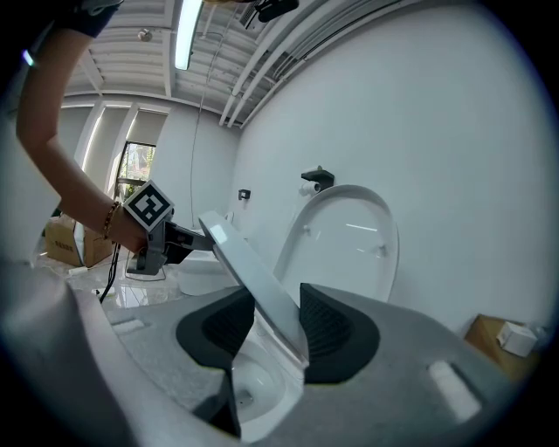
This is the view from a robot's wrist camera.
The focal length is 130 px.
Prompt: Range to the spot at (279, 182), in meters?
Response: 1.072 meters.

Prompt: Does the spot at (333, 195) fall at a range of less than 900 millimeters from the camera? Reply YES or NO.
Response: YES.

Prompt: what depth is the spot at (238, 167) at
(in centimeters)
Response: 211.4 centimeters.

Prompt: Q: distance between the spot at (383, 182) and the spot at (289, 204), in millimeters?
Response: 605 millimeters.

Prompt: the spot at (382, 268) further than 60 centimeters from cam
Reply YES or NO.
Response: NO.

